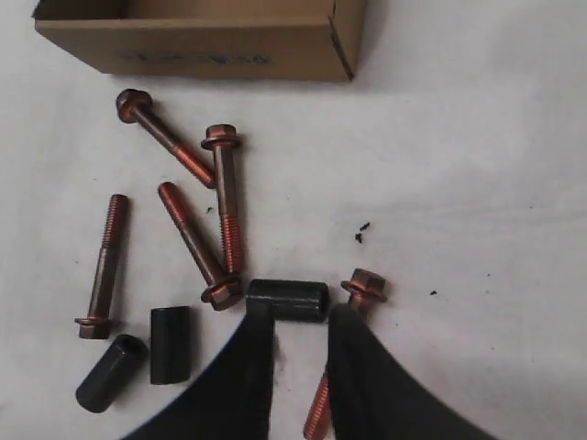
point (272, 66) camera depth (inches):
8.2
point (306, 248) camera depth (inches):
8.2
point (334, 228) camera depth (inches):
8.2
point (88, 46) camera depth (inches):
8.3
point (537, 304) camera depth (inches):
7.1
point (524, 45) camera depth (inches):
7.9
